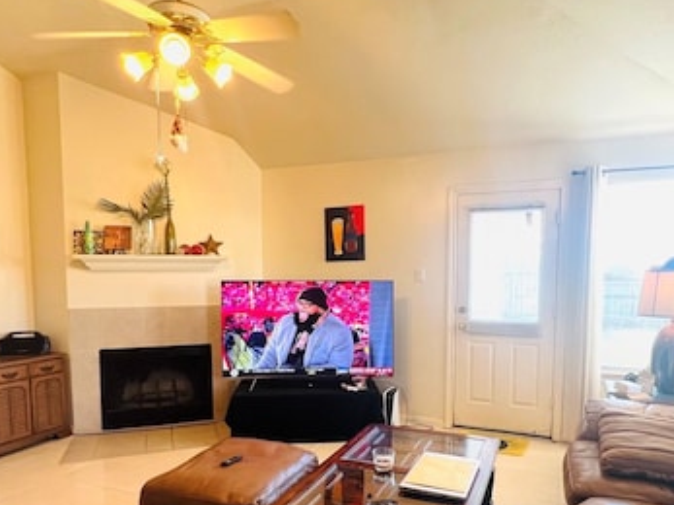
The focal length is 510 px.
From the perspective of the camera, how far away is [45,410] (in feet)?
12.4

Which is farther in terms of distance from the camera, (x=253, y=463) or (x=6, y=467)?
(x=6, y=467)

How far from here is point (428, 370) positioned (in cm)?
422

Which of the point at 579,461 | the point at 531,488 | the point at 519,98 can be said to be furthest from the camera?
the point at 519,98

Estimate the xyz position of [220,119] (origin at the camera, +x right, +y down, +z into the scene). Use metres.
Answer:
(-0.96, -1.08, 4.54)

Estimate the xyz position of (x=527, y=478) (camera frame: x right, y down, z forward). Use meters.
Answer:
(1.24, 1.47, 3.04)

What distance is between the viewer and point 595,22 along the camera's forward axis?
2.80m

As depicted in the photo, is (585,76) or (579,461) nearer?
(579,461)

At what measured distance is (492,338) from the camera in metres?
4.00

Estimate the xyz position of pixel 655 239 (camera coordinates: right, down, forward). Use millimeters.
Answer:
(2297, -73, 3544)

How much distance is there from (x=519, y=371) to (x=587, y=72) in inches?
85.2

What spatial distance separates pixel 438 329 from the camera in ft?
13.8

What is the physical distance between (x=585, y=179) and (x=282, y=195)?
263 cm

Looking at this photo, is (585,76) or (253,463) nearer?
(253,463)

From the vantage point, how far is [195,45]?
2.41 metres

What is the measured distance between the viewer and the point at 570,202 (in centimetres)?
377

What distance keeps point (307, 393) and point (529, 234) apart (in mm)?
2122

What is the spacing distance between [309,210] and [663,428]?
3.37m

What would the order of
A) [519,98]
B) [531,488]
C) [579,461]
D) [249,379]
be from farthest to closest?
1. [249,379]
2. [519,98]
3. [531,488]
4. [579,461]

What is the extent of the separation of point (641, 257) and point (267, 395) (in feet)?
9.68

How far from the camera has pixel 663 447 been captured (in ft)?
6.40

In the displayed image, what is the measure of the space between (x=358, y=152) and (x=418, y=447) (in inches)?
108

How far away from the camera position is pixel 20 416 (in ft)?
11.9
